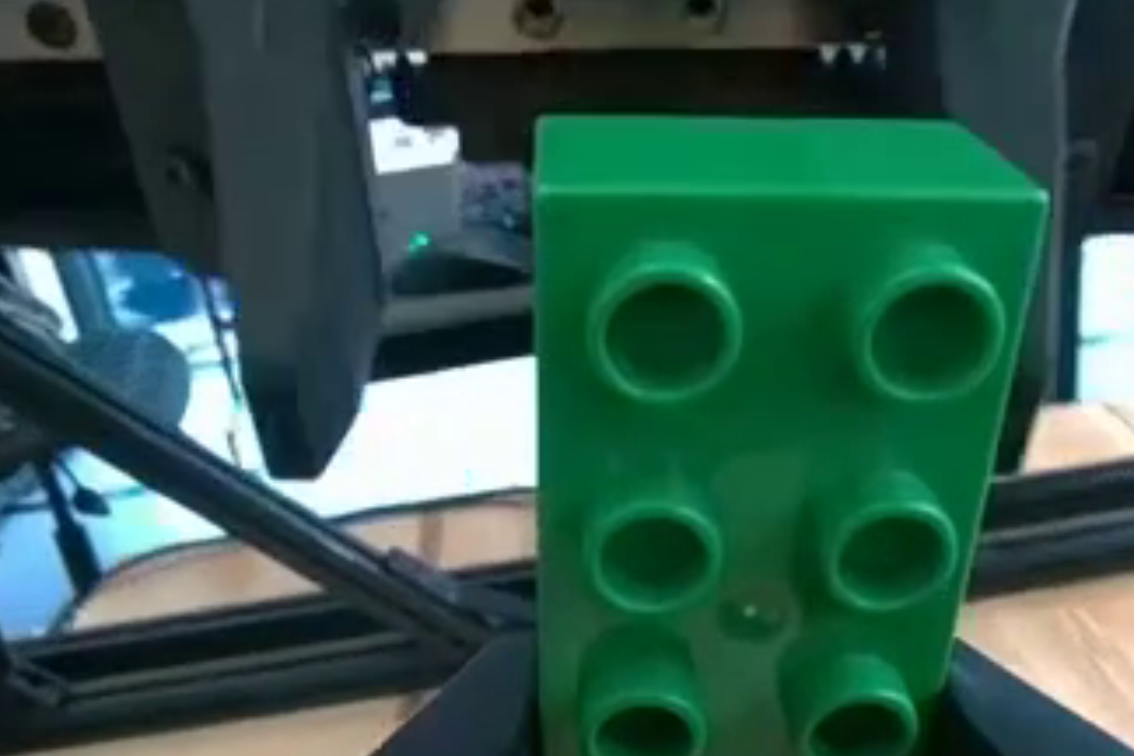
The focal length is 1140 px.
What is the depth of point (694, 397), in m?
0.080
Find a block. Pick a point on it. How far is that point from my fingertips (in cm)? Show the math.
Where the fingertips would meet: at (710, 678), depth: about 10.9 cm
Block: at (785, 519), depth: about 8.4 cm
Forward = object depth - fingertip depth = 8.4 - 10.9 = -2.5 cm
Right of the fingertips: about 0.3 cm
Down from the fingertips: about -1.6 cm
Straight-line distance = sqrt(forward^2 + right^2 + down^2) = sqrt((-2.5)^2 + 0.3^2 + (-1.6)^2) = 3.0 cm
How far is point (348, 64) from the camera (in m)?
0.114
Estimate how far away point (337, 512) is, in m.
0.690
